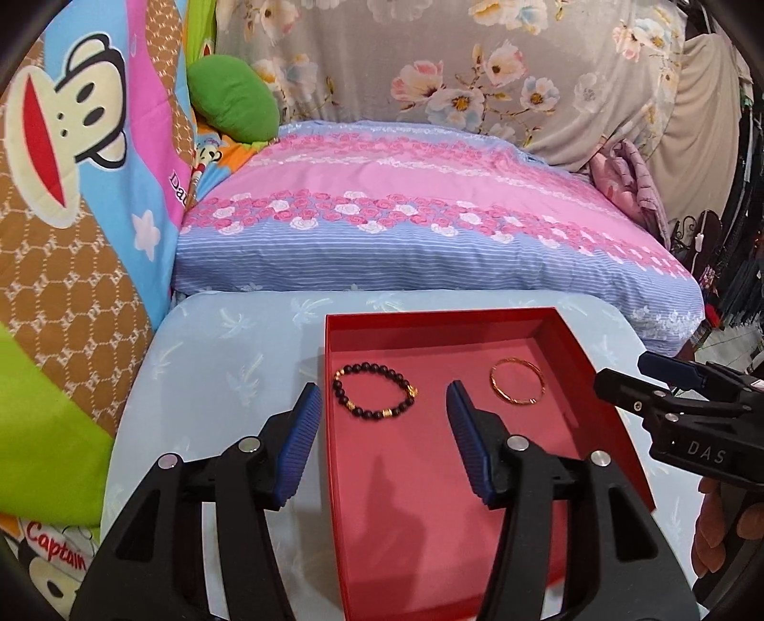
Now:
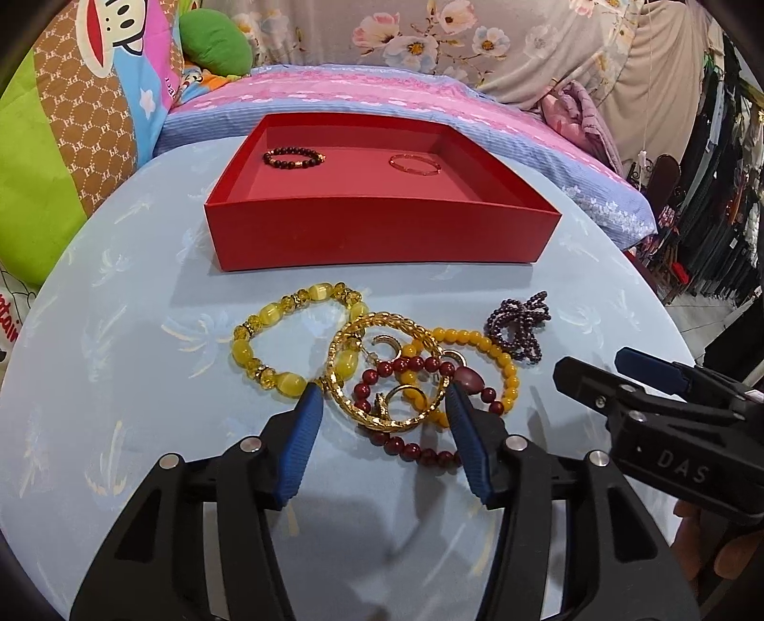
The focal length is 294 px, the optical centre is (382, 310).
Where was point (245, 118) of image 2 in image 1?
[284, 257]
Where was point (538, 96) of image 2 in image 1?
[588, 156]
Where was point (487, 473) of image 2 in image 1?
on the gripper
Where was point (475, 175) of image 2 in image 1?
[584, 406]
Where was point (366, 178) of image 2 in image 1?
hidden
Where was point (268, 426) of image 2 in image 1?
on the gripper
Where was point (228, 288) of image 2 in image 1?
out of view
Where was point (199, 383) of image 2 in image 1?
out of view
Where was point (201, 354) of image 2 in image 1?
out of view
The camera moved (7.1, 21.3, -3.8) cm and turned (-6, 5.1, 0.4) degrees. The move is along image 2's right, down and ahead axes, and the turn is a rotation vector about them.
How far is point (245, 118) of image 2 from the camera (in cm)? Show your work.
In image 1: (284, 257)
Lens distortion: too large to triangulate
Depth ≈ 36.8 cm
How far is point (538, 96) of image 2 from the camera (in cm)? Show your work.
In image 1: (588, 156)
Lens distortion: too large to triangulate
Depth ≈ 88.8 cm
